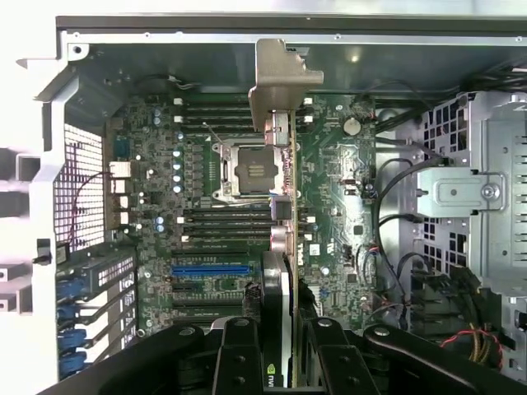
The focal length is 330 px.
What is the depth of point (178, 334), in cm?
9.7
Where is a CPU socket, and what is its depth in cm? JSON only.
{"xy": [246, 173], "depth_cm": 38.0}
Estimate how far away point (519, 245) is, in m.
0.314
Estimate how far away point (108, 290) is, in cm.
30.7
